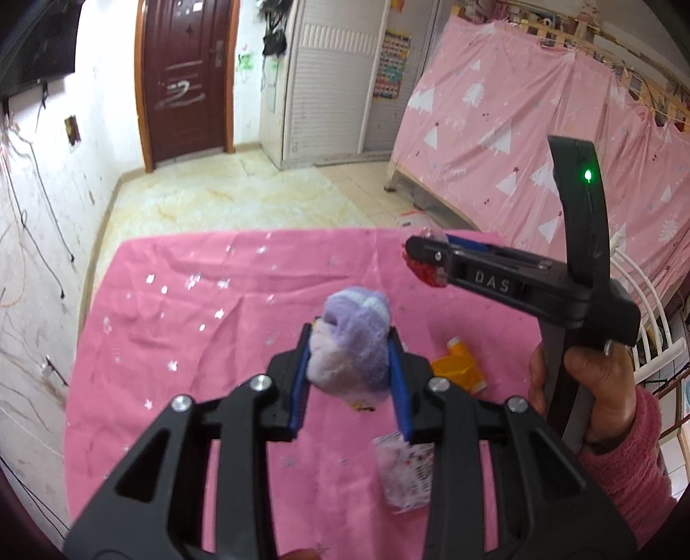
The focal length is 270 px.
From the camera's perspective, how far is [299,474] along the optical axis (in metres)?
0.142

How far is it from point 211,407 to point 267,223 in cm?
158.0

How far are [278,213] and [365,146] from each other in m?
1.249

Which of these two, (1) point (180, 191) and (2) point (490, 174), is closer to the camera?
(2) point (490, 174)

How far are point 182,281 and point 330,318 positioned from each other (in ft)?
0.705

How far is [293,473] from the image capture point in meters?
0.142

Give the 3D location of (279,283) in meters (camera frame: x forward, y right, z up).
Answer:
(0.262, -0.070, -0.011)

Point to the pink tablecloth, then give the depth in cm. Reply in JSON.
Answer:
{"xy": [181, 328], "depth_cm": 20.5}

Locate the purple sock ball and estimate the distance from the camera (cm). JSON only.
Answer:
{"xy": [352, 345], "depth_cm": 9.5}

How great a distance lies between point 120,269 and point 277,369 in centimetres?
29.0

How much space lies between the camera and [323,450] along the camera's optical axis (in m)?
0.159

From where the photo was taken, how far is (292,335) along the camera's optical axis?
0.225 meters

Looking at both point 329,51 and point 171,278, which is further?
point 329,51

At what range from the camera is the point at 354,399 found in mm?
98

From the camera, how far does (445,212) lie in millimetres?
1761

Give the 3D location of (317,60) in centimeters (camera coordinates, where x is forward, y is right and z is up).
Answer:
(148.6, -23.2, 155.6)

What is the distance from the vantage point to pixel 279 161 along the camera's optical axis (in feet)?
6.574

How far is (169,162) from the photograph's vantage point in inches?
75.84

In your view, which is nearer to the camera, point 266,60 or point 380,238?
point 380,238
